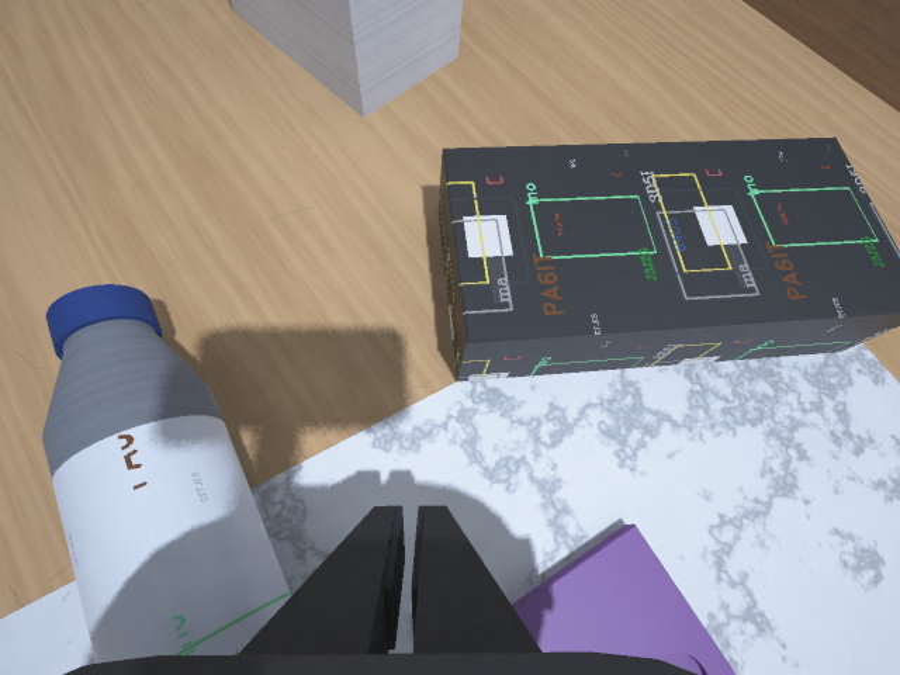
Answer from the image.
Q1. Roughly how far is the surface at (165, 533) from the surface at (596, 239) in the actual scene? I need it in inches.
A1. Roughly 6.2 inches.

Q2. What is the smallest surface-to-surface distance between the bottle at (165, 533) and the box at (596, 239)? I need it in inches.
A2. Roughly 3.1 inches.

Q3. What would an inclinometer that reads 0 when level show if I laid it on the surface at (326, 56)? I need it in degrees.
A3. Roughly 90°.

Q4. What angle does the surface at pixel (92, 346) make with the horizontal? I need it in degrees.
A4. Roughly 20°.

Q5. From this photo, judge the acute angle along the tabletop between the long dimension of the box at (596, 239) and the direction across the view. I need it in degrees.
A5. Roughly 6°.

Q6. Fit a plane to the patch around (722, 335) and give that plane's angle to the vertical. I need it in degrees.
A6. Roughly 0°.

